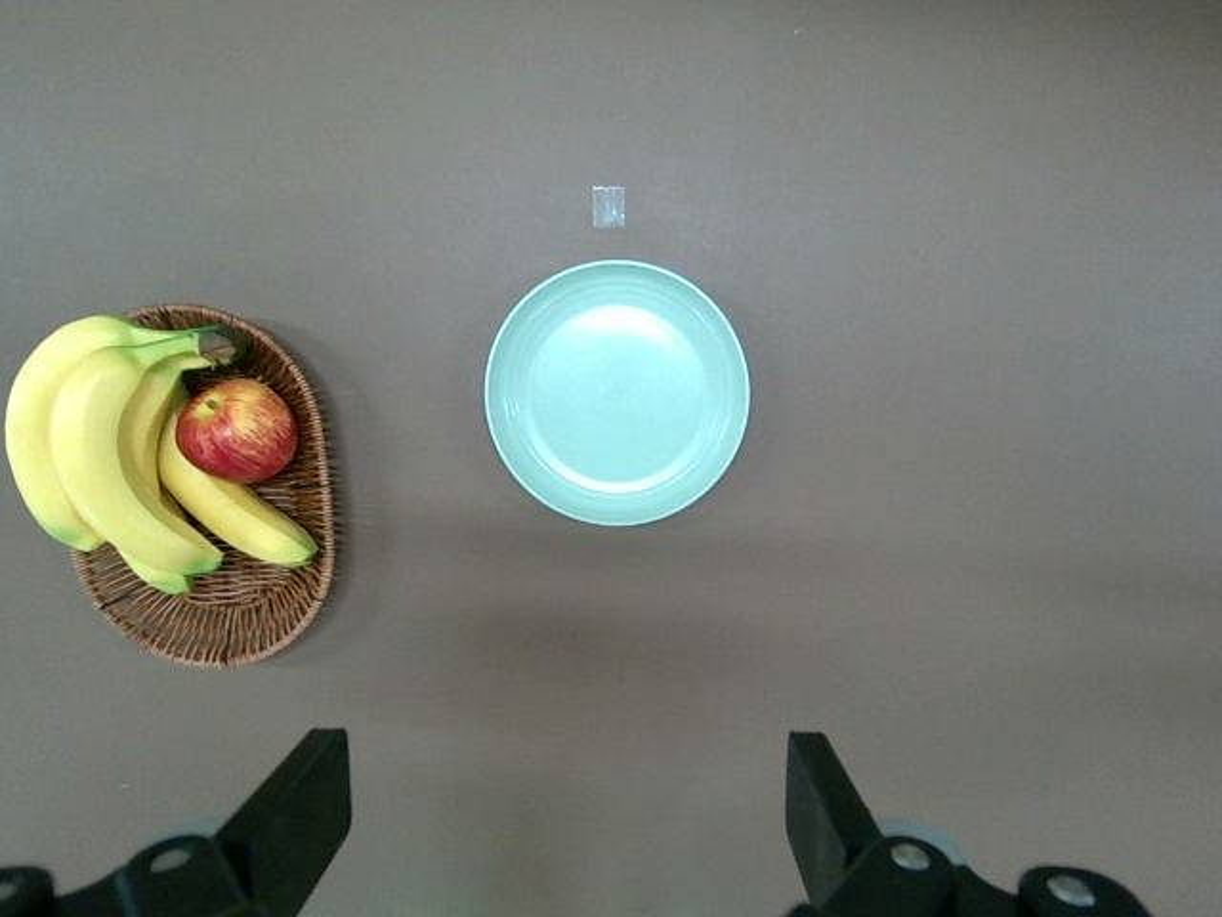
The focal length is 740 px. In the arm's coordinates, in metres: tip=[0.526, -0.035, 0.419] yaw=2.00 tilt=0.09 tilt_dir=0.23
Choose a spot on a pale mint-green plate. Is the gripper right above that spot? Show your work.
Pale mint-green plate: pixel (619, 392)
Going straight down, the gripper lands at: (613, 453)
Gap right in the image ≈ 0.006 m
Gap up in the image ≈ 0.047 m
Image right, in the arm's axes = (cos(yaw), sin(yaw)) = (cos(2.00), sin(2.00)) = (-0.416, 0.909)
Image up, in the arm's axes = (-sin(yaw), cos(yaw)) = (-0.909, -0.416)
Move = gap right · image right + gap up · image up = 0.006 · (-0.416, 0.909) + 0.047 · (-0.909, -0.416) = (-0.045, -0.014) m
New position = tip + move = (0.526, -0.035) + (-0.045, -0.014) = (0.481, -0.049) m
Distance to move = √((-0.045)² + (-0.014)²) = 0.047 m
Lined up (within 0.02 m)? 0.047 ≥ 0.02, so no
